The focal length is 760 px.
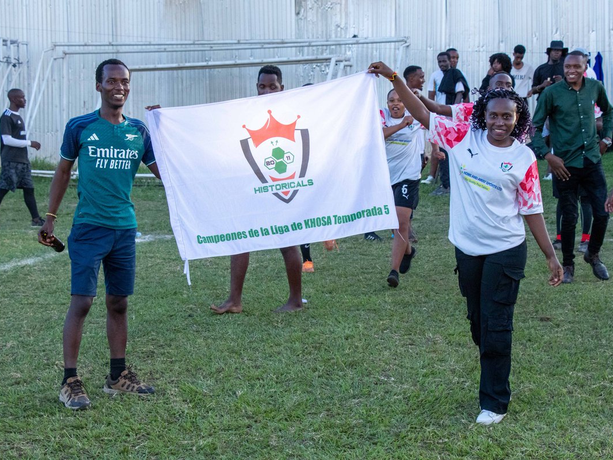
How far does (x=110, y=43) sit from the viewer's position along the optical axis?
55.3ft

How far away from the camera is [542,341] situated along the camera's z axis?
544cm

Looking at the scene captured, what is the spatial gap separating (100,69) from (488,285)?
266 centimetres

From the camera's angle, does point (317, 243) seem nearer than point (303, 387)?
No

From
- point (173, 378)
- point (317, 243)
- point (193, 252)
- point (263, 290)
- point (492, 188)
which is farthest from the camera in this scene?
point (317, 243)

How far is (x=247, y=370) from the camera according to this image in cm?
500

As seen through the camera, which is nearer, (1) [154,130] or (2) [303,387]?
(2) [303,387]

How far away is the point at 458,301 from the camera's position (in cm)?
664

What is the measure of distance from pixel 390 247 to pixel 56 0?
479 inches

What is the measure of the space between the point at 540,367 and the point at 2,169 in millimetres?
9048

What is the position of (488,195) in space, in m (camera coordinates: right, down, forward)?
(0.99, -0.19, 4.11)

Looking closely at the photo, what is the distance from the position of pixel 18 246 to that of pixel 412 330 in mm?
5896

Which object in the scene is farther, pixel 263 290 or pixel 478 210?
pixel 263 290

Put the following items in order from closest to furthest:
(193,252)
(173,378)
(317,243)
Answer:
(173,378)
(193,252)
(317,243)

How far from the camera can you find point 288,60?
1573cm

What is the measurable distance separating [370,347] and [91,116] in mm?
2478

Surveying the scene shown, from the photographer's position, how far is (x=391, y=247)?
950 cm

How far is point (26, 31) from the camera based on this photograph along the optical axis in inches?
703

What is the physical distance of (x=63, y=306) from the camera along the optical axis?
6.73 meters

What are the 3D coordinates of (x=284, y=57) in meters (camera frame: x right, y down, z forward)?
(-0.51, -3.92, 17.17)

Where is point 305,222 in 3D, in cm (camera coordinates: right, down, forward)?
(-1, -6, 598)

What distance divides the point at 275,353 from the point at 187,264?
3.18 ft

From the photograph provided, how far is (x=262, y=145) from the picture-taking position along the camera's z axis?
5935mm
